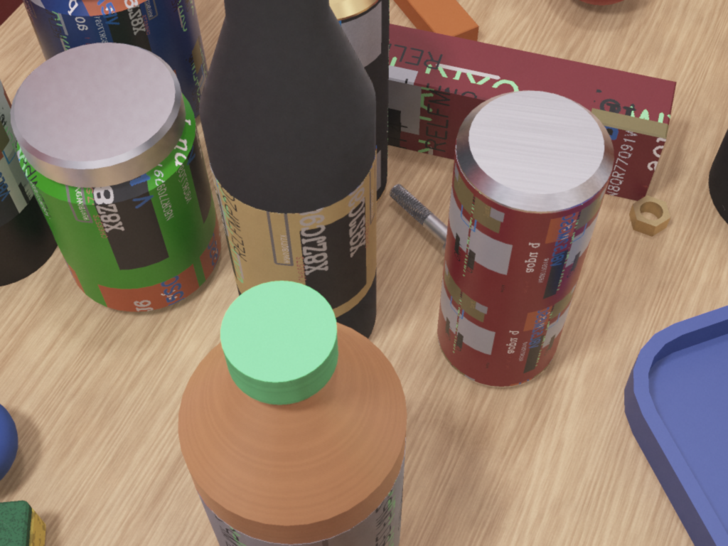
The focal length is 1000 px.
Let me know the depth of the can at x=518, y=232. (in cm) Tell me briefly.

33.3 cm from the camera.

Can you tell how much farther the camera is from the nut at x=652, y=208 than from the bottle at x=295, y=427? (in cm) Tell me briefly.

By about 21.1 cm.

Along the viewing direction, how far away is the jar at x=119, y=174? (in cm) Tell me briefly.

It's roughly 37.5 cm from the lens.

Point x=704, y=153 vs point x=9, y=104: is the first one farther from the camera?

Yes

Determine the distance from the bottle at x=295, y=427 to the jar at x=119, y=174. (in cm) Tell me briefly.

roughly 15.1 cm

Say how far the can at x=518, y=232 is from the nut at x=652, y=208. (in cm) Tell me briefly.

Just about 17.1 cm.

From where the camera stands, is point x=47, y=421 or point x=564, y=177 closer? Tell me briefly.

Looks like point x=564, y=177.

